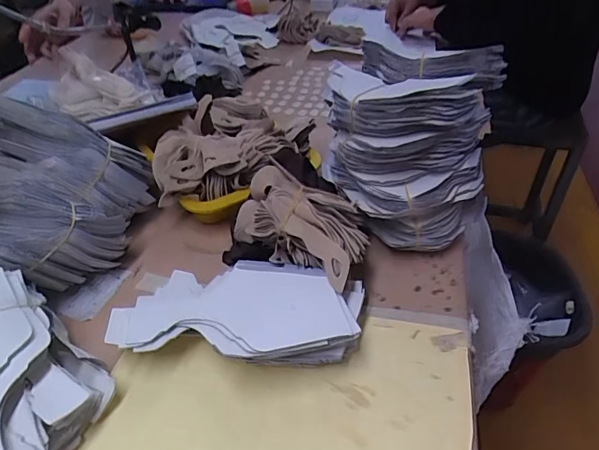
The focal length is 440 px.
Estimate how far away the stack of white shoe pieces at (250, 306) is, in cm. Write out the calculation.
Edge pixels: (112, 309), (360, 329)
Physical size ≈ 23.4 cm
Apparent size = √((360 − 112)² + (329 − 309)²) = 249 px
Distance = focal length × physical size / apparent size = 440 × 23.4 / 249 = 41.3 cm
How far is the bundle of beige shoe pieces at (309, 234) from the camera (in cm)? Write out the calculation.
Edge pixels: (249, 188), (365, 253)
Physical size ≈ 13.6 cm
Apparent size = √((365 − 249)² + (253 − 188)²) = 133 px
Distance = focal length × physical size / apparent size = 440 × 13.6 / 133 = 45.0 cm
